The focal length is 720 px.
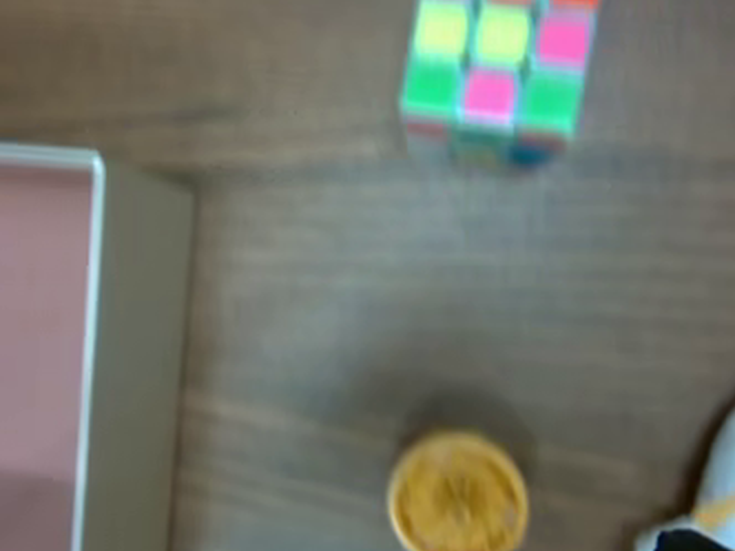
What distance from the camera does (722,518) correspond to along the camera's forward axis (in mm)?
248

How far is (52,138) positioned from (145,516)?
0.544 feet

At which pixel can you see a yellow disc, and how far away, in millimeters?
[454,503], 265 millimeters

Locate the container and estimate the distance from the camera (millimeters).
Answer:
(131, 375), 237 millimeters

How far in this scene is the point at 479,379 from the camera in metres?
0.288

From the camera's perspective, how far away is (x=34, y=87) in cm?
30.4

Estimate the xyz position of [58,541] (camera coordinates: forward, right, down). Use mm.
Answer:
(300, -136, 117)

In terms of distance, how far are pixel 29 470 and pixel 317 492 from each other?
13.0 cm

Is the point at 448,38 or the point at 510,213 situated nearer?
the point at 448,38

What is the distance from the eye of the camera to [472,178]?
290mm

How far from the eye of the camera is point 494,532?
0.866ft

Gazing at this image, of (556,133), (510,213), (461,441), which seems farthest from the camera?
(510,213)

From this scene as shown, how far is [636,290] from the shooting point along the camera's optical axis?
0.933ft

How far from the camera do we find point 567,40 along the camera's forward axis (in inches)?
9.11

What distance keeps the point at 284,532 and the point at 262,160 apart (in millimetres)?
155

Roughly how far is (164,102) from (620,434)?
0.745 ft

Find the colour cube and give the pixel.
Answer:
(492, 45)

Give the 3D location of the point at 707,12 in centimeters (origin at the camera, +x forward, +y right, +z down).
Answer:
(28.4, 12.6, -9.8)

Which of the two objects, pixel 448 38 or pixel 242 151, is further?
pixel 242 151

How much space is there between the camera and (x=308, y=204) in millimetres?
294
